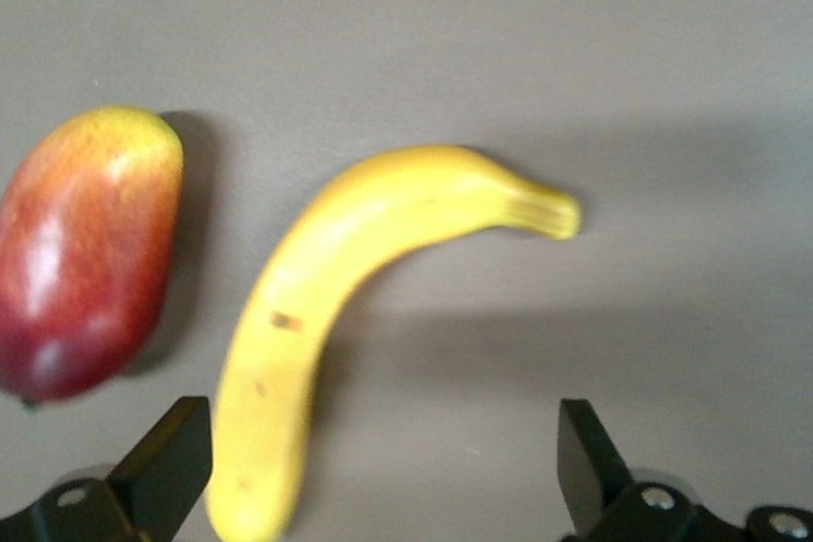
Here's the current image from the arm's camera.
Q1. Hit the red-yellow mango sideways toward the farthest side edge of the frame. Which way is that, right or left?
A1. Right

Q2. If the image were spun half a turn in its own plane, would the banana lie to the left or right of the red-yellow mango?
A2. Left

